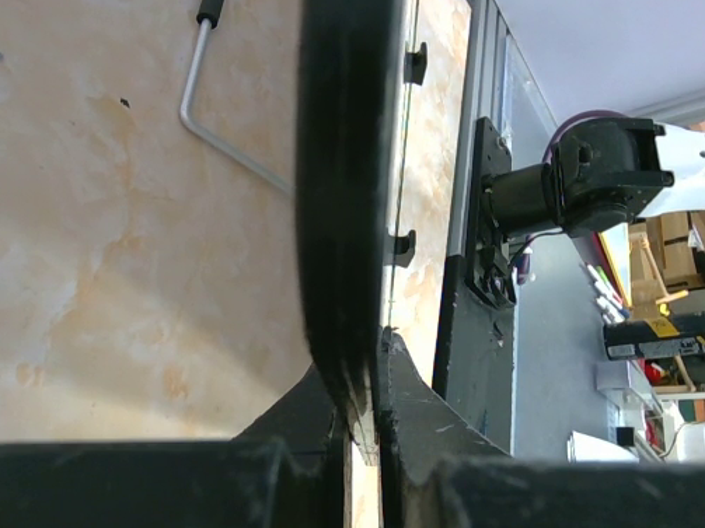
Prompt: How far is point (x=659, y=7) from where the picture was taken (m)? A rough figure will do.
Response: 0.66 m, roughly.

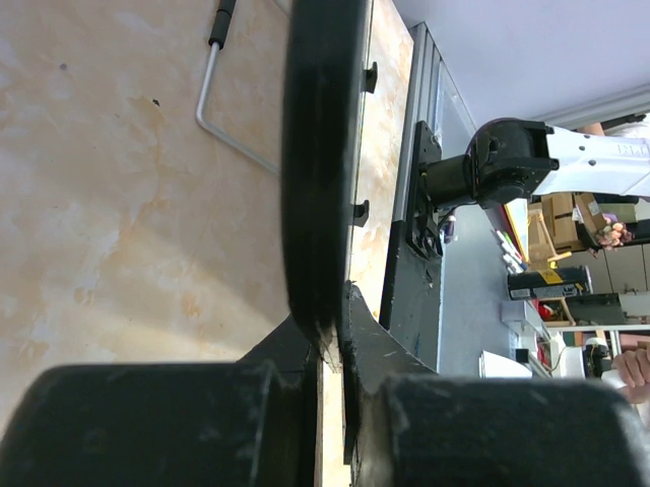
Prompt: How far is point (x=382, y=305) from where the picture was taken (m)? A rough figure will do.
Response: 0.41 m, roughly.

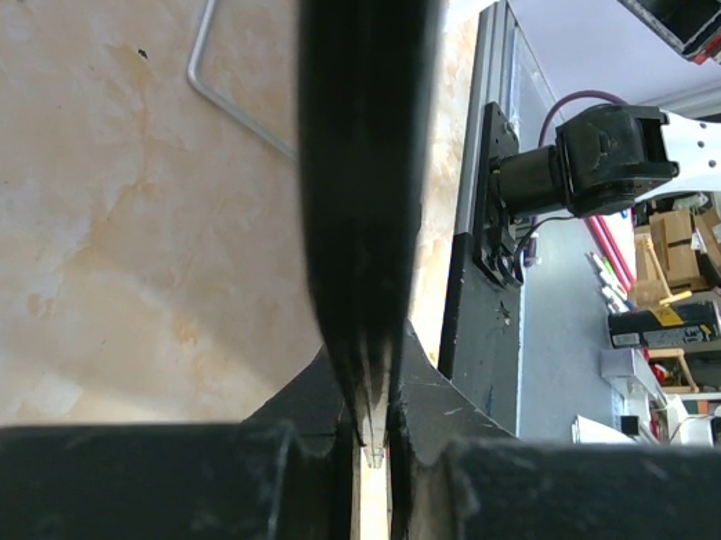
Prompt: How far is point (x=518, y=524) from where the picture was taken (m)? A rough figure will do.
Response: 0.03 m, roughly.

